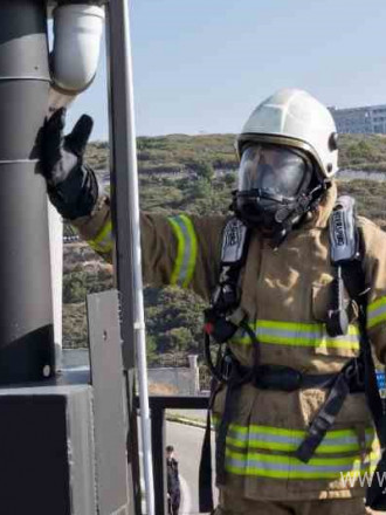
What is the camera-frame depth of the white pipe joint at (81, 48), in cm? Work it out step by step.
Opposite edges: (79, 3), (75, 94)
Actual size parallel to the image plane: about 26.4 cm
Size in the image = sqrt((79 - 75)^2 + (94 - 3)^2) = 91 px
Focal length: about 1020 px
Distance = focal length * actual size / size in the image = 1020 * 26.4 / 91 = 295.9 cm
